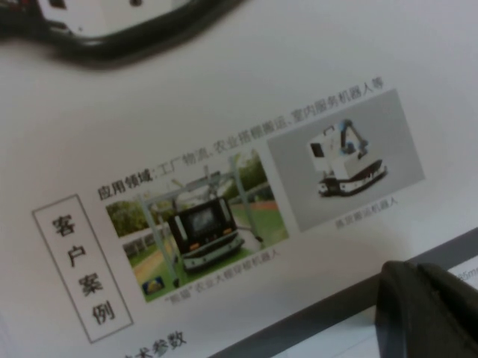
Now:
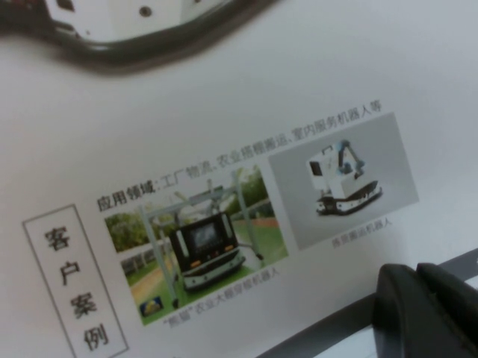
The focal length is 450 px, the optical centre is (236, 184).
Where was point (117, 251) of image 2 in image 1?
[119, 236]
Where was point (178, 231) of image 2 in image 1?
[177, 216]
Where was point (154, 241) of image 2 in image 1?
[153, 226]
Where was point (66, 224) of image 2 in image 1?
[71, 213]
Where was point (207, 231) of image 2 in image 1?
[204, 216]
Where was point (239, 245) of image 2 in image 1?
[237, 228]
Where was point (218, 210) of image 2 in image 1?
[215, 195]
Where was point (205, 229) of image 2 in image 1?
[203, 214]
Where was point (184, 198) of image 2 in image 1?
[181, 185]
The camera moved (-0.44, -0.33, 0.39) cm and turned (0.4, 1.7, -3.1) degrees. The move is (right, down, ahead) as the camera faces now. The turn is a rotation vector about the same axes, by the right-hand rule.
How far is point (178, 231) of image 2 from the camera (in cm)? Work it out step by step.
Same point in image 1: (177, 216)
Lens distortion: small
Without the rotation = (177, 216) rotated by (-0.4, -1.7, 3.1) degrees = (162, 216)
Shift in x = 162 − 178 = -16 px
Pixels from centre = 162 − 236 = -74 px
Depth = (focal length × move right − pixels from centre × move ahead) ÷ shift = (450 × (-0.44) − (-74) × 0.39) ÷ (-16) = (-198 − (-28.86)) ÷ (-16) = -169.14 ÷ (-16) = 10.6 cm
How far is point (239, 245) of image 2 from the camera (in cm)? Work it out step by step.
Same point in image 1: (237, 228)
Lens distortion: small
Without the rotation = (237, 228) rotated by (-0.4, -1.7, 3.1) degrees = (221, 231)
Shift in x = 221 − 239 = -18 px
Pixels from centre = 221 − 236 = -15 px
Depth = (focal length × move right − pixels from centre × move ahead) ÷ shift = (450 × (-0.44) − (-15) × 0.39) ÷ (-18) = (-198 − (-5.85)) ÷ (-18) = -192.15 ÷ (-18) = 10.7 cm
